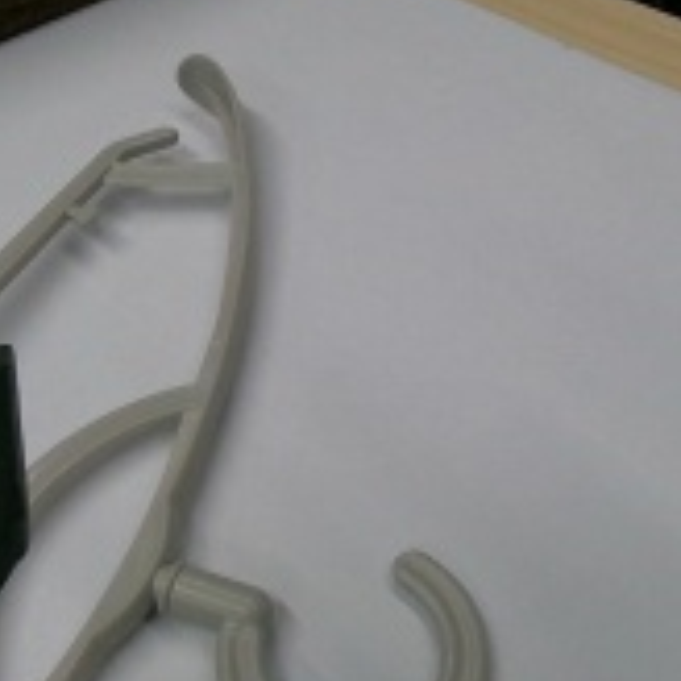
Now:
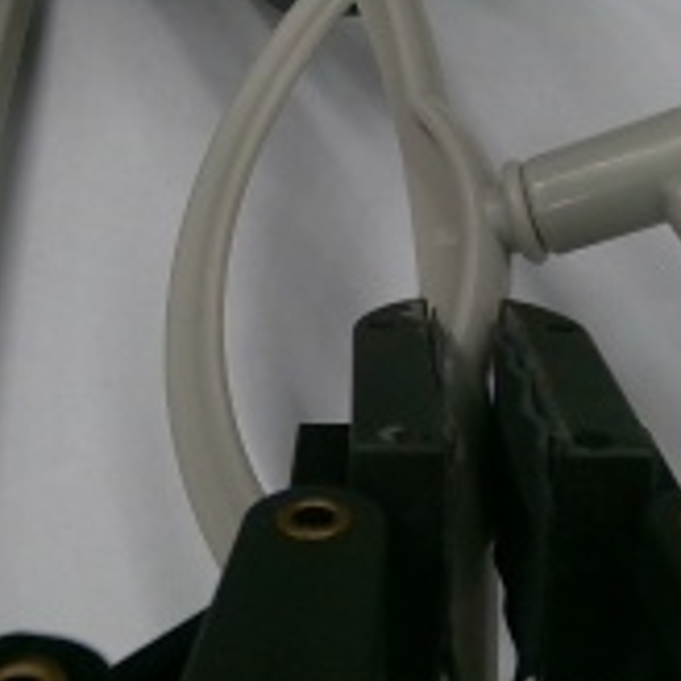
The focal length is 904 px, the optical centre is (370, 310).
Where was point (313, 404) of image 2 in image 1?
[31, 568]
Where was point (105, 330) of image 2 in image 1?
out of view
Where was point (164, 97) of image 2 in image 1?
out of view
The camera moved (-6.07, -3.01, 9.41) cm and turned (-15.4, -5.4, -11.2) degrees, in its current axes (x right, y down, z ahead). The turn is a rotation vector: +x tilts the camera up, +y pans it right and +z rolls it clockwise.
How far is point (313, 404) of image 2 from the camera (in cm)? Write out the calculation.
In image 1: (31, 568)
Lens distortion: small
Corrected for the turn = (31, 568) rotated by (15.4, 5.4, 11.2) degrees = (116, 258)
Parallax in x = 116 - 313 = -197 px
Pixels from centre = 116 - 370 = -254 px
Depth = (focal length * move right - pixels from centre * move ahead) / parallax = (904 * (-6.07) - (-254) * 9.41) / (-197) = (-5487.28 - (-2390.14)) / (-197) = -3097.14 / (-197) = 15.7 cm
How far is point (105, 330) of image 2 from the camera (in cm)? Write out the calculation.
In image 1: out of view, so can't triangulate
Estimated depth: about 16.1 cm
